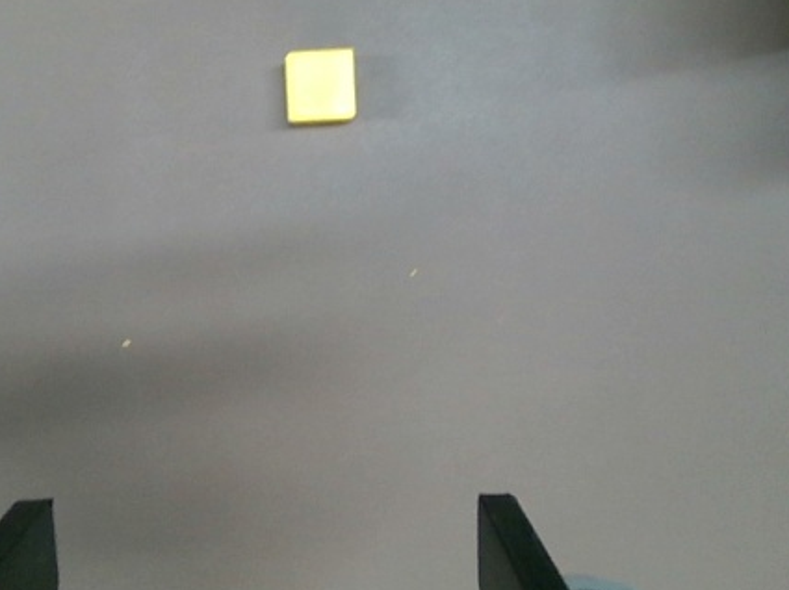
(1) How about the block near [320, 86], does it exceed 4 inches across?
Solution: No.
